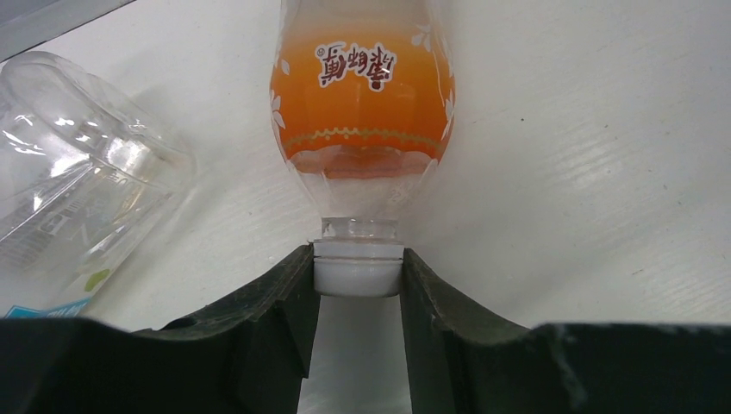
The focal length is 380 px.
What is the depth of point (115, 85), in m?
0.174
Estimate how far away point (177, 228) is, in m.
0.165
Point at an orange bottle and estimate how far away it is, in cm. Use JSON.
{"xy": [364, 95], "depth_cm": 10.4}
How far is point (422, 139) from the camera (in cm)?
11.3
